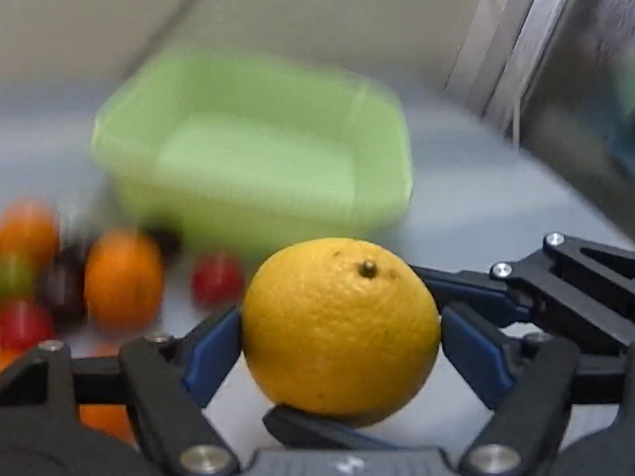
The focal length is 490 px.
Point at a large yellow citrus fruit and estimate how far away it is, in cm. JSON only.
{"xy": [340, 331], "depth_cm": 12.1}
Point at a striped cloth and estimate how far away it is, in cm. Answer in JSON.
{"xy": [469, 167], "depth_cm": 41.9}
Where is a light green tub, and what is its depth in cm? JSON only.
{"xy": [258, 160], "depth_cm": 34.3}
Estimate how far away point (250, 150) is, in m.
0.350
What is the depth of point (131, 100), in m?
0.269
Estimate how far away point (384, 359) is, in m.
0.122
